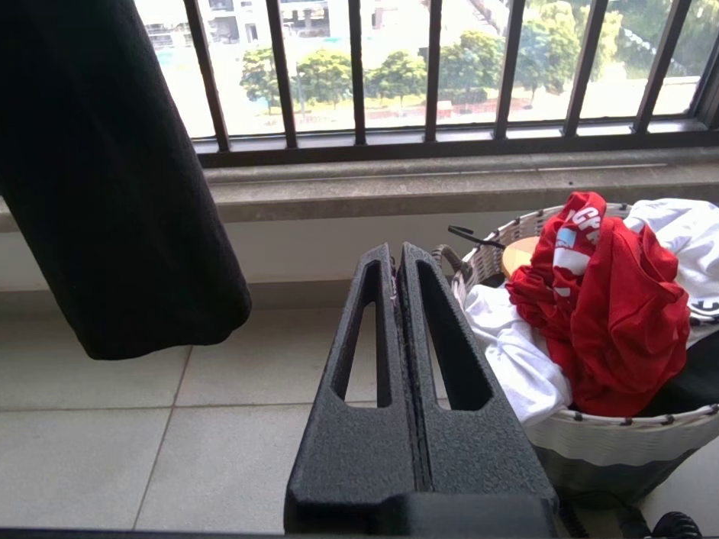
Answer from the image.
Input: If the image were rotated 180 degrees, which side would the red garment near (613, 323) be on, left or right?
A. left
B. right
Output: A.
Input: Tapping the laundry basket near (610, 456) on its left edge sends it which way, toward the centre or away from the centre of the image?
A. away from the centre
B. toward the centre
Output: A.
